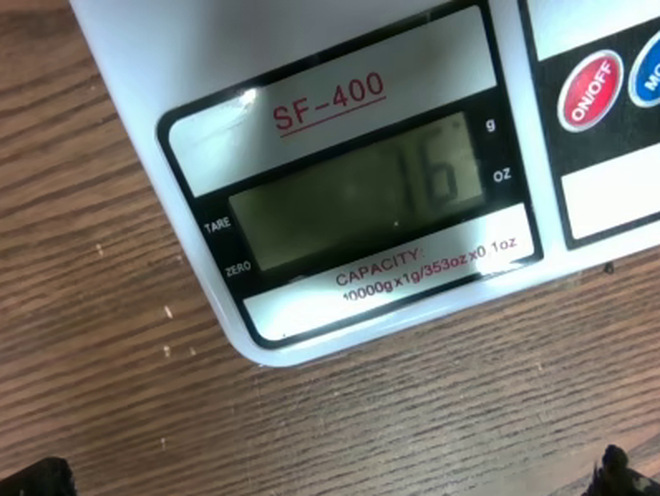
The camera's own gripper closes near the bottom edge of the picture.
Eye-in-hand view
Query: What left/right and up/down correction puts the scale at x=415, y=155 dead ahead of the jaws?
(A) 0.6 inches right, 2.0 inches down
(B) 0.6 inches right, 2.0 inches up
Result: (B) 0.6 inches right, 2.0 inches up
Query: Along the approach axis, how far is the scale ahead of the jaws?
(A) 1.6 inches
(B) 0.8 inches
Result: (A) 1.6 inches
